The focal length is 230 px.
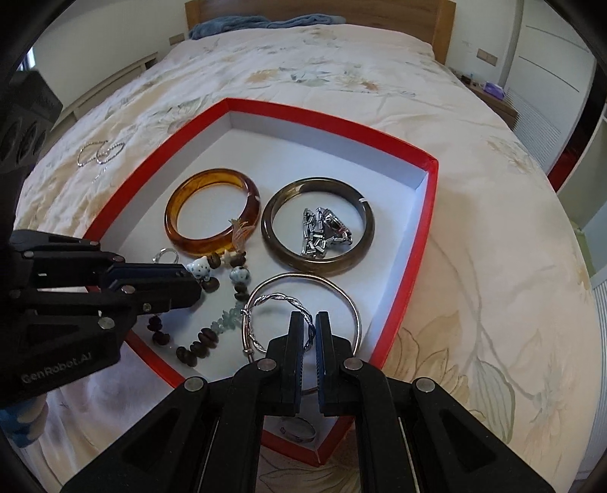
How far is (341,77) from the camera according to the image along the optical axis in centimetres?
32.8

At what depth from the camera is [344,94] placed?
268mm

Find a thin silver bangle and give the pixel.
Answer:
[341, 296]

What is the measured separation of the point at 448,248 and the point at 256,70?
1.652 feet

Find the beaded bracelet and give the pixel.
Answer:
(205, 341)

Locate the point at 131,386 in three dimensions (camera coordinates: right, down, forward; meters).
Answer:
(-0.113, 0.081, 0.100)

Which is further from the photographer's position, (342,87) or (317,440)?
(342,87)

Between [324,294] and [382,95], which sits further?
[382,95]

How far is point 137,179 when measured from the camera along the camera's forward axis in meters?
0.14

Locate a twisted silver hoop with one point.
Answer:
(265, 303)

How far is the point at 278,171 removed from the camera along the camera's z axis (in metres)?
0.18

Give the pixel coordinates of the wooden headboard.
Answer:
[318,7]

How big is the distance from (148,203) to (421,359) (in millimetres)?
232

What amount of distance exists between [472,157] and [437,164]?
10.2 cm

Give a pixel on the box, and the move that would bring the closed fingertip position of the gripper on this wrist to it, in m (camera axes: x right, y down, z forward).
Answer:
(417, 242), offset (0.057, -0.045, -0.012)

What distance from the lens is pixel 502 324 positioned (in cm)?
10.8

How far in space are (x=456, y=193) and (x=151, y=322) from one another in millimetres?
243

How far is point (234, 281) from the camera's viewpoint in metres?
0.14

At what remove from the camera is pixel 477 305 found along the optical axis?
118mm

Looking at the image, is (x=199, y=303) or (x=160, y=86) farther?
(x=160, y=86)

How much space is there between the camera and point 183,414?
0.05 meters

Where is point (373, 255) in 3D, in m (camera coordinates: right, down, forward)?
(0.041, -0.002, 0.146)
